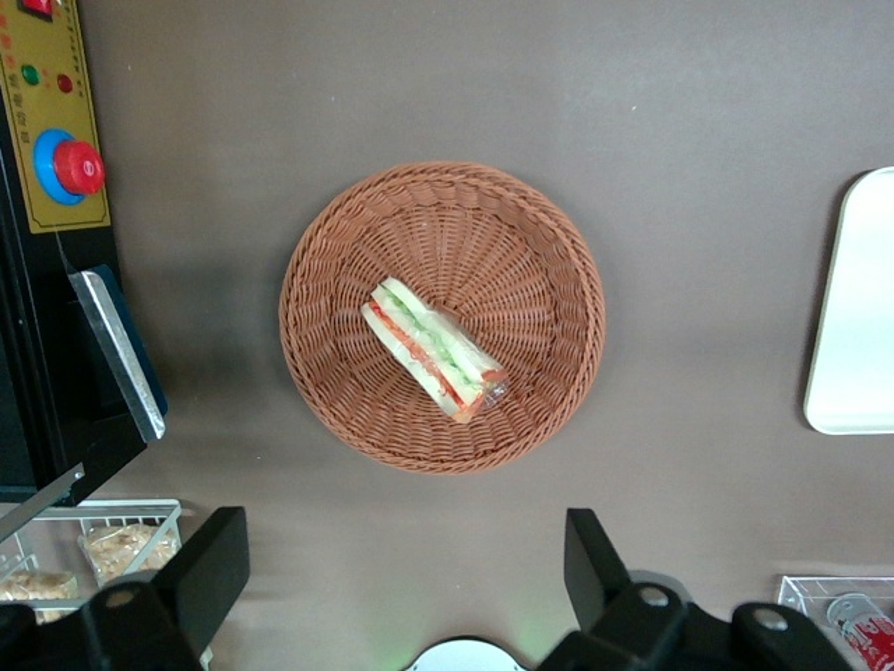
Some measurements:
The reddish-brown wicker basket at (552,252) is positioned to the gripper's right.
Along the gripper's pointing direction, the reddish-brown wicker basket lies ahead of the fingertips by 33.9 centimeters.
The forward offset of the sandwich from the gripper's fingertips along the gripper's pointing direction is 29.7 centimeters.
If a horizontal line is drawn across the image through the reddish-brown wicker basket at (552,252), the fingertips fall below it.
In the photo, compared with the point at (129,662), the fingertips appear higher.
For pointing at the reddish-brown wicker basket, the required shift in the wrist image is up.
